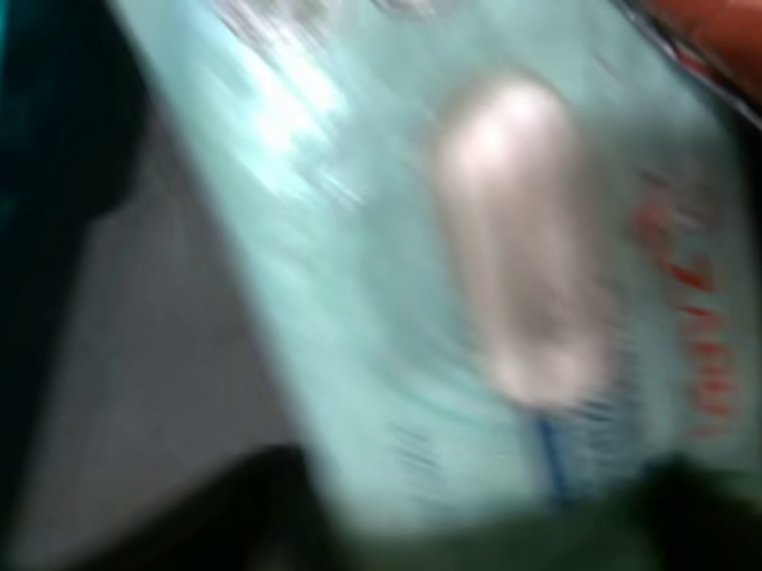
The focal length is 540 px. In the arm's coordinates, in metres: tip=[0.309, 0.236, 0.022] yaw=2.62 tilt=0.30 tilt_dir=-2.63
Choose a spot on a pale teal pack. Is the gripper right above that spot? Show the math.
Pale teal pack: at (497, 280)
Where the gripper would land: (445, 485)
Gap right in the image ~ 0.005 m
Gap up in the image ~ 0.039 m
Image right, in the arm's axes = (cos(yaw), sin(yaw)) = (cos(2.62), sin(2.62)) = (-0.867, 0.498)
Image up, in the arm's axes = (-sin(yaw), cos(yaw)) = (-0.498, -0.867)
Move = gap right * image right + gap up * image up = 0.005 * (-0.867, 0.498) + 0.039 * (-0.498, -0.867) = (-0.024, -0.031) m
Goal = tip + move = (0.309, 0.236) + (-0.024, -0.031) = (0.285, 0.205) m
Length of the move = sqrt((-0.024)**2 + (-0.031)**2) = 0.039 m
Lined up (within 0.02 m)? 0.039 >= 0.02, so no
